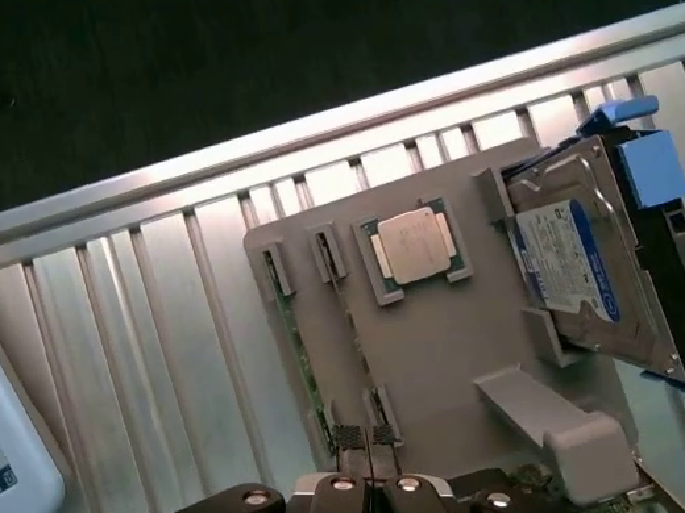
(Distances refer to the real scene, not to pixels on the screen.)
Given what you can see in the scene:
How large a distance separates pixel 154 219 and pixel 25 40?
1.193 meters

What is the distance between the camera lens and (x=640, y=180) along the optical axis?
0.192m

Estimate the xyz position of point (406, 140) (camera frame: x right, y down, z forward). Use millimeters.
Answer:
(44, -80, 355)

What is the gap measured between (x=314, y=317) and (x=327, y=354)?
26 mm

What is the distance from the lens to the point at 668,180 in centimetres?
19.2

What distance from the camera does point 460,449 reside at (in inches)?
13.45

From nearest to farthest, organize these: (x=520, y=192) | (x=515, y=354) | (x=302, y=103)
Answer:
(x=520, y=192), (x=515, y=354), (x=302, y=103)

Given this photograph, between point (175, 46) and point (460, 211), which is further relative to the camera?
point (175, 46)

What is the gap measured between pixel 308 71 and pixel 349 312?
38.89 inches

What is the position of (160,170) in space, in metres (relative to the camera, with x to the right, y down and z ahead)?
(-0.127, -0.060, 0.358)

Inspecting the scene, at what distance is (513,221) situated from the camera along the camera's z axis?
0.319 metres

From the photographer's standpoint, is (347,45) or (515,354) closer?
(515,354)

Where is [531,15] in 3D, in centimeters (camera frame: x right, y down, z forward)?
(44.9, -57.4, 120.9)

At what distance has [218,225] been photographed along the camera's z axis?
0.356 meters

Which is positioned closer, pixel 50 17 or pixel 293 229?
pixel 293 229

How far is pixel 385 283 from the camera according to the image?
336mm

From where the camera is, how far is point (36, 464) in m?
0.315

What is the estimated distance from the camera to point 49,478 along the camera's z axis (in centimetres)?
31.5

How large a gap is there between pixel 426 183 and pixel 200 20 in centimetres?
109.0

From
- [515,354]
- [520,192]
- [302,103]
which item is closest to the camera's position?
[520,192]

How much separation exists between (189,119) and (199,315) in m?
0.959

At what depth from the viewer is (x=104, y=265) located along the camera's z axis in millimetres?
357

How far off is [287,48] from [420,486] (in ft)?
4.061
